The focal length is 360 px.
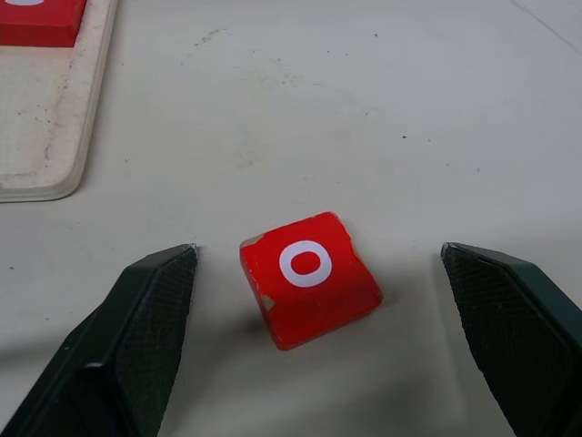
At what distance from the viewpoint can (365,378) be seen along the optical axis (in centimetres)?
8.7

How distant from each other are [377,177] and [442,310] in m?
0.046

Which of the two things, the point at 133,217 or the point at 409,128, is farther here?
the point at 409,128

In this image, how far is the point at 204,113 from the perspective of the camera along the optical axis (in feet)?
0.413

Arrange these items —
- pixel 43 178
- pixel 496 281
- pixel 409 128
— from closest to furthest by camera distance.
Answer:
pixel 496 281 < pixel 43 178 < pixel 409 128

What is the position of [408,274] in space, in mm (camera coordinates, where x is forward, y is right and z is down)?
(102, 35, 16)

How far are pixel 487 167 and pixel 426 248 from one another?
0.045 metres

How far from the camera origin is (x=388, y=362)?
0.293 feet

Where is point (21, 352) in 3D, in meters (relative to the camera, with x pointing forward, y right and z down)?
(0.083, -0.062, 0.031)

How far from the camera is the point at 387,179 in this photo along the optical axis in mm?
120

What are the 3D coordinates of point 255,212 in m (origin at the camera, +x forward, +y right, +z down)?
(0.108, -0.009, -0.001)

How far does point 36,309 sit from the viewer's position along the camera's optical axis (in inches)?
3.44

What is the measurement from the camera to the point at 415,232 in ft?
0.360

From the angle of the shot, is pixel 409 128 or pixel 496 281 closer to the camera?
pixel 496 281

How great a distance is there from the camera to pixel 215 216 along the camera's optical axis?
106mm

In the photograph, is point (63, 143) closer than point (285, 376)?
No

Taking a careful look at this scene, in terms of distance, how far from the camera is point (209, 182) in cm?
11.1

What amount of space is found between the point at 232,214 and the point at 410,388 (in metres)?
0.066

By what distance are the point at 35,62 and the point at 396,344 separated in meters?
0.149

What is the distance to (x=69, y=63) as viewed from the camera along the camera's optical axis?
0.416 feet

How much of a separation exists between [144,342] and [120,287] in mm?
12

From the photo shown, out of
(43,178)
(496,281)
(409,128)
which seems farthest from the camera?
(409,128)
